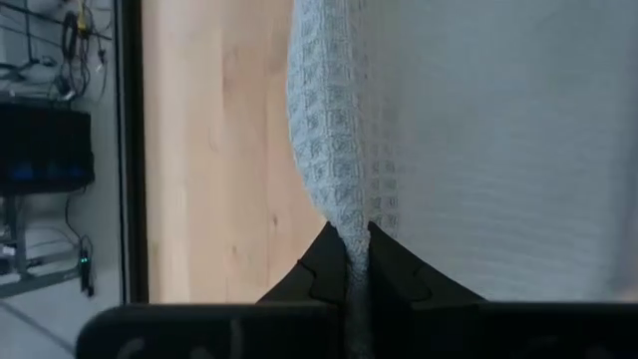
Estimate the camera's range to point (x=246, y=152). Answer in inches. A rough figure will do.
10
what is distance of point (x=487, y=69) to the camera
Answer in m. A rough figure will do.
0.17
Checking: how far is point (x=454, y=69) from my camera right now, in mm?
175
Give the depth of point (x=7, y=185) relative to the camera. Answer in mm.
1756
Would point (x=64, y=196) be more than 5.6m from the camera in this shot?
no
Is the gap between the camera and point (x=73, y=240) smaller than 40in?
no
